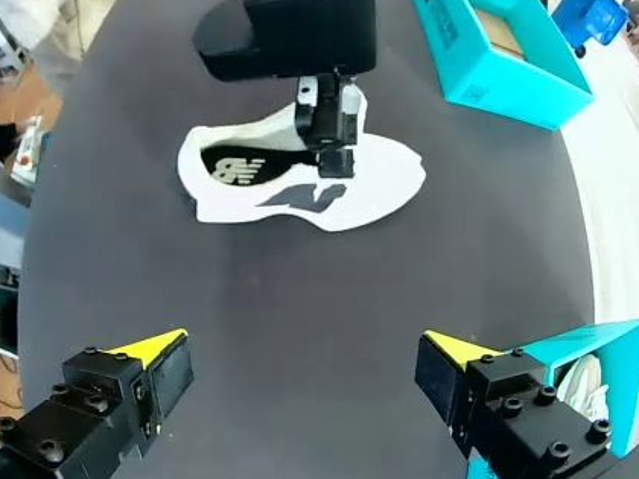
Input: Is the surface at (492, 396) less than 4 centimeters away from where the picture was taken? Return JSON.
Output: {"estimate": false}
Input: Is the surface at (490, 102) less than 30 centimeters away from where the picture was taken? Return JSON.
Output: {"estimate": false}
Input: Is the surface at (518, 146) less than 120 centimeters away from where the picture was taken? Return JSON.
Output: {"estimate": true}
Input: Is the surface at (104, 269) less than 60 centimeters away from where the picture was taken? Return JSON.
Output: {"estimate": true}
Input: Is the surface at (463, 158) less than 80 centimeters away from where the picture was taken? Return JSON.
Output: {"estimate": true}
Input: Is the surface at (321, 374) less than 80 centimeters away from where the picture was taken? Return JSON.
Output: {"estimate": true}
